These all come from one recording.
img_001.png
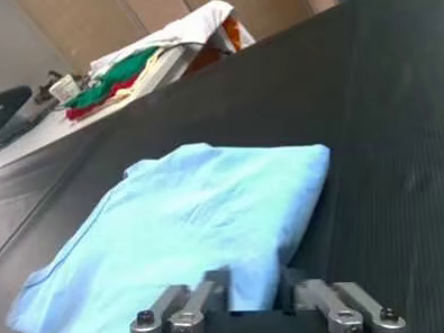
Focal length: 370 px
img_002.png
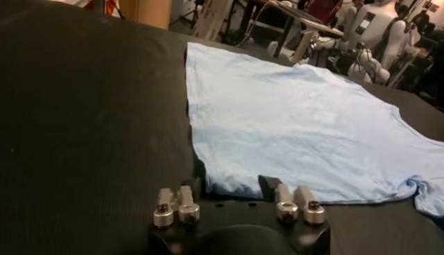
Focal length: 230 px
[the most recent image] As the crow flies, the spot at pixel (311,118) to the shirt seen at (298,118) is 0.033 meters.
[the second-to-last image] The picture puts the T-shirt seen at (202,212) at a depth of 0.296 meters.
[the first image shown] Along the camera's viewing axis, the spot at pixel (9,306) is 0.435 meters out.
